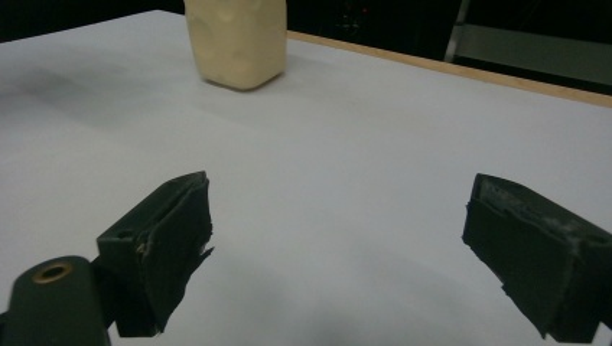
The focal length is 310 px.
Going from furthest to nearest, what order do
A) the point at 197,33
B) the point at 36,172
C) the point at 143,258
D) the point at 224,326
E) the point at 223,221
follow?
1. the point at 197,33
2. the point at 36,172
3. the point at 223,221
4. the point at 224,326
5. the point at 143,258

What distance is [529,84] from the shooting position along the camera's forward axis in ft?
1.342

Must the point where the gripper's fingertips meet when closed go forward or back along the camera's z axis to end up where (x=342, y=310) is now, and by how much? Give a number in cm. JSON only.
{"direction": "forward", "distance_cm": 3.9}

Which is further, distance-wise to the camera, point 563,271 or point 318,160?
point 318,160

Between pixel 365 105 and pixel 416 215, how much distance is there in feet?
0.484

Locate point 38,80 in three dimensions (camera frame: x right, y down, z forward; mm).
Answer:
(-303, -105, 353)

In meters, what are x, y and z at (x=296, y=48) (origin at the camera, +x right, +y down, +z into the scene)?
(-0.013, -0.177, 0.446)

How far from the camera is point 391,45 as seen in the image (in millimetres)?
1749

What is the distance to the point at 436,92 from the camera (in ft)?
1.111

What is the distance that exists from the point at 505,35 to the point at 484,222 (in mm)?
1673

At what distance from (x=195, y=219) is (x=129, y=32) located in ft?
1.767

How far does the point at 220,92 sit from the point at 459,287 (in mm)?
280

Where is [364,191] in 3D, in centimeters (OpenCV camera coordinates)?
(4.1, 1.3, 21.7)

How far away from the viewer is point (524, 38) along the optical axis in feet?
4.452

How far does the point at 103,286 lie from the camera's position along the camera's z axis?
62 millimetres

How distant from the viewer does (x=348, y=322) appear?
5.80 inches

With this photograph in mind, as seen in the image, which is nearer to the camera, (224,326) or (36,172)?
(224,326)

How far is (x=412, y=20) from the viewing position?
5.028 ft

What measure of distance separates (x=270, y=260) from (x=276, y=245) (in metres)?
0.010

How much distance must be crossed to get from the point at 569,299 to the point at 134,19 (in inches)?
26.64

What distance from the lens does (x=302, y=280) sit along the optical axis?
0.536 ft

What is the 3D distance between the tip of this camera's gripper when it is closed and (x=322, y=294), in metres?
0.071

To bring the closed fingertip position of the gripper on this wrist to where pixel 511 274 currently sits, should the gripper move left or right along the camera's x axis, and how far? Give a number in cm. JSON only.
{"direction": "right", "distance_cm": 4.2}

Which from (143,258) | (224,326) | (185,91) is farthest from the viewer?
(185,91)

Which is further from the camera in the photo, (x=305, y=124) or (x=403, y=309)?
(x=305, y=124)

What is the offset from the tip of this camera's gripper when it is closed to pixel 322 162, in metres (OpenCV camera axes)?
(0.004, -0.015, 0.129)

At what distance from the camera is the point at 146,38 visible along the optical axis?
1.556 ft
